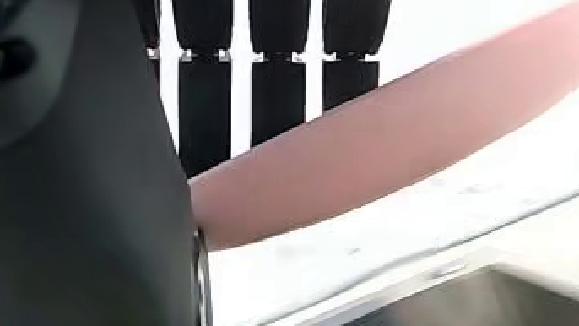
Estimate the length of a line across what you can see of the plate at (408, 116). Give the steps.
Real span ≈ 1.9 cm
Edges: (392, 81), (434, 171)
Span in the image = sqrt((434 - 392)^2 + (171 - 81)^2) = 99 px
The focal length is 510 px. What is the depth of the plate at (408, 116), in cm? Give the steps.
Depth = focal length * real span / span in the image = 510 * 1.9 / 99 = 9.8 cm
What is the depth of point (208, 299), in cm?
10.2
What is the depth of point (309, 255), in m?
0.526
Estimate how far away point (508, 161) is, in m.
0.505
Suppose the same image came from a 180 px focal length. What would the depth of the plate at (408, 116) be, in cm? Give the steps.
Depth = focal length * real span / span in the image = 180 * 1.9 / 99 = 3.5 cm
